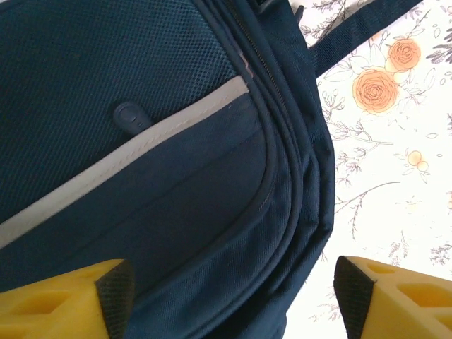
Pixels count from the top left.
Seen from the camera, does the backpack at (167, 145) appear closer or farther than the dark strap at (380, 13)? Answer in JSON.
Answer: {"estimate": "closer"}
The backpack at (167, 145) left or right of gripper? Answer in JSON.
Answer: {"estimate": "left"}
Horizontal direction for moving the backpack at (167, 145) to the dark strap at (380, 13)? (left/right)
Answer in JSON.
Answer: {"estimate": "right"}
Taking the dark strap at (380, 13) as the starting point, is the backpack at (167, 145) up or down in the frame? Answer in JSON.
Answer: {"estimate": "down"}
